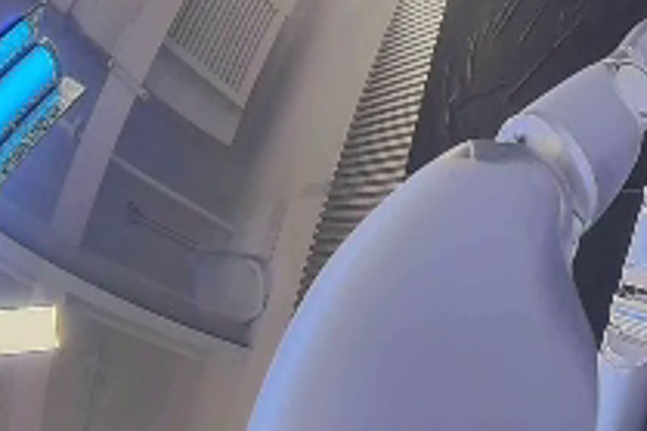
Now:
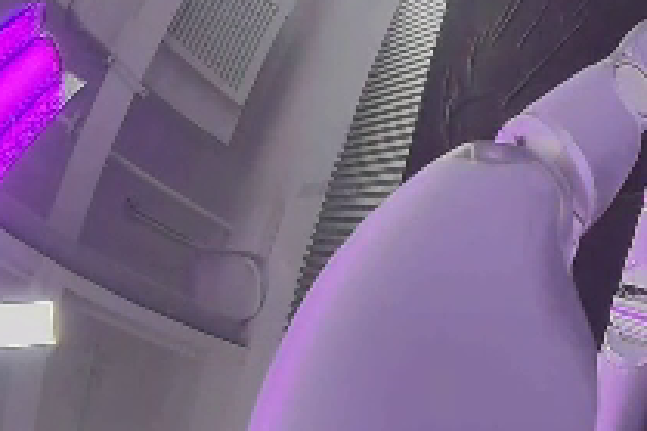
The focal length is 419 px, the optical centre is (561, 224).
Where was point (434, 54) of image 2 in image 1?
[434, 52]
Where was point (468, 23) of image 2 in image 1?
[468, 21]
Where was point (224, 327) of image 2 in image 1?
[227, 328]
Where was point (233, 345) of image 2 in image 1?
[236, 346]
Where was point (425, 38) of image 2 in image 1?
[425, 37]
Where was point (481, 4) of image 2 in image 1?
[480, 2]
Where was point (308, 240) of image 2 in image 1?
[310, 240]
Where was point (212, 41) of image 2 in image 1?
[211, 43]
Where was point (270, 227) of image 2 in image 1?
[272, 228]
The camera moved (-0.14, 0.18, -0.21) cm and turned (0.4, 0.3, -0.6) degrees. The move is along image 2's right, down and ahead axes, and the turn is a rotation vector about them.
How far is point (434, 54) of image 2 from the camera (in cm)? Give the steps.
Same point in image 1: (434, 52)
Lens distortion: too large to triangulate
Depth ≈ 127.4 cm
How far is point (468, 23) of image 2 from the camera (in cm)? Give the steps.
Same point in image 1: (468, 21)
Lens distortion: too large to triangulate
Depth ≈ 124.8 cm
